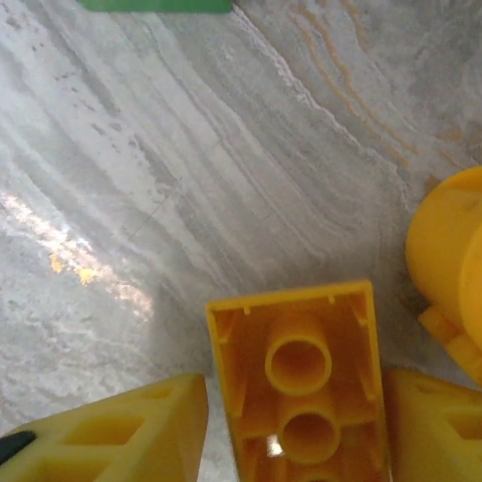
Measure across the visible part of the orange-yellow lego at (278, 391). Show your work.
Physical size: about 3.1 cm
Edges: (223, 398), (380, 380)
Size in the image = sqrt((380 - 223)^2 + (398 - 380)^2) = 158 px
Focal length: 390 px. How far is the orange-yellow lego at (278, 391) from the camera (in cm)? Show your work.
Distance from the camera = focal length * physical size / size in the image = 390 * 3.1 / 158 = 7.7 cm
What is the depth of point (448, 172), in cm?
9.3
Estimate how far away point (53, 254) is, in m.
0.095
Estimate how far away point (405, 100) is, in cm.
9.0
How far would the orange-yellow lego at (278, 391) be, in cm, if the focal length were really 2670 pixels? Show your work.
Distance from the camera = focal length * physical size / size in the image = 2670 * 3.1 / 158 = 52.4 cm
